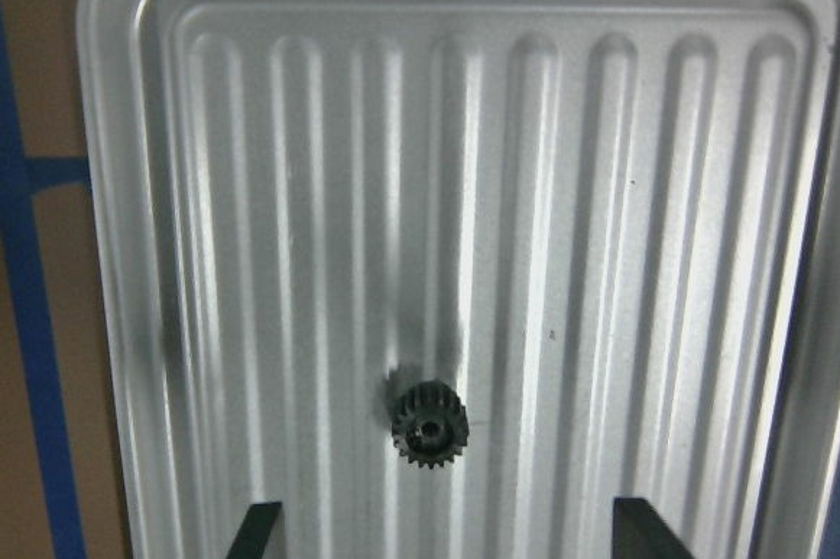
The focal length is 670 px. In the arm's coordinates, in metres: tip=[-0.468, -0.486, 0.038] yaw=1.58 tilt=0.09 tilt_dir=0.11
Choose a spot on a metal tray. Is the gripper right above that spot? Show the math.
Metal tray: pixel (542, 176)
Where the gripper would land: (437, 471)
Gap right in the picture ~ 0.029 m
Gap up in the picture ~ 0.081 m
Picture right, in the arm's axes = (cos(yaw), sin(yaw)) = (cos(1.58), sin(1.58)) = (-0.009, 1.000)
Picture up, in the arm's axes = (-sin(yaw), cos(yaw)) = (-1.000, -0.009)
Move = gap right * picture right + gap up * picture up = 0.029 * (-0.009, 1.000) + 0.081 * (-1.000, -0.009) = (-0.081, 0.028) m
New position = tip + move = (-0.468, -0.486) + (-0.081, 0.028) = (-0.549, -0.458) m
Distance to move = sqrt((-0.081)**2 + 0.028**2) = 0.086 m
Lined up (within 0.02 m)? 0.086 >= 0.02, so no
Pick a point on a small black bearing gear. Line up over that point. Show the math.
Small black bearing gear: pixel (430, 415)
Where the gripper would land: (437, 471)
Gap right in the picture ~ -0.002 m
Gap up in the picture ~ 0.016 m
Picture right, in the arm's axes = (cos(yaw), sin(yaw)) = (cos(1.58), sin(1.58)) = (-0.009, 1.000)
Picture up, in the arm's axes = (-sin(yaw), cos(yaw)) = (-1.000, -0.009)
Move = gap right * picture right + gap up * picture up = -0.002 * (-0.009, 1.000) + 0.016 * (-1.000, -0.009) = (-0.016, -0.002) m
New position = tip + move = (-0.468, -0.486) + (-0.016, -0.002) = (-0.484, -0.488) m
Distance to move = sqrt((-0.016)**2 + (-0.002)**2) = 0.016 m
Lined up already (within 0.02 m)? 0.016 < 0.02, so yes
